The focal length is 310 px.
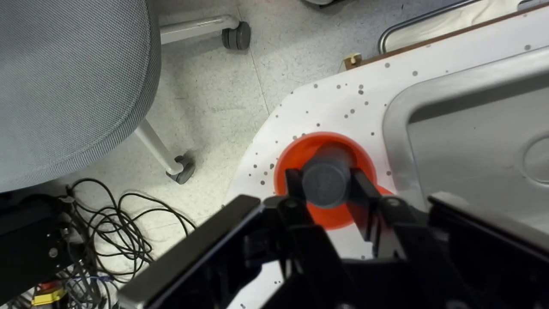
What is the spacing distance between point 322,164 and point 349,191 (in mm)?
20

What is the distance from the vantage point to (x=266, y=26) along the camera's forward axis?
0.740 meters

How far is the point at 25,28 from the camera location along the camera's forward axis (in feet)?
1.175

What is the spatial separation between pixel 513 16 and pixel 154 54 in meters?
0.338

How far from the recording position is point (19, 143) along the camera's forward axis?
39.1 cm

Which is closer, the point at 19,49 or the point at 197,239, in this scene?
the point at 197,239

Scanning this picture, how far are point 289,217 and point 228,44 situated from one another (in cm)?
67.8

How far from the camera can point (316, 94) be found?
0.215 metres

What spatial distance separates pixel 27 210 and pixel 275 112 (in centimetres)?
96.7

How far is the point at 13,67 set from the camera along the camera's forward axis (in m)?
0.371

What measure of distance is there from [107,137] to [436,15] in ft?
1.259

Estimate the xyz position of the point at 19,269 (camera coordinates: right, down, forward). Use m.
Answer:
(-0.693, 0.314, 0.859)

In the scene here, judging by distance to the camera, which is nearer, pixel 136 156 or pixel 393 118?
pixel 393 118

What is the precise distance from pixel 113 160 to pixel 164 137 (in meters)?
0.186

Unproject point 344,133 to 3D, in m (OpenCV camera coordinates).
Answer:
(0.049, -0.015, 0.218)

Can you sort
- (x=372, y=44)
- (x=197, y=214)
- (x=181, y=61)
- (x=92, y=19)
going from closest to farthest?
(x=92, y=19)
(x=372, y=44)
(x=181, y=61)
(x=197, y=214)

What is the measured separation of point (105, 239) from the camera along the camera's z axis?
3.202ft

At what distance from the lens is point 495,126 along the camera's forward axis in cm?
25.7

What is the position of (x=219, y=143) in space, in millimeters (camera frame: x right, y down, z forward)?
(-143, -28, 825)

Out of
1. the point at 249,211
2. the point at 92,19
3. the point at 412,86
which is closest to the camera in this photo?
the point at 249,211

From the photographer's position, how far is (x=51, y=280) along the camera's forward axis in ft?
3.268

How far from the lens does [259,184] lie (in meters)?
0.235

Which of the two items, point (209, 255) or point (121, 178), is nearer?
point (209, 255)
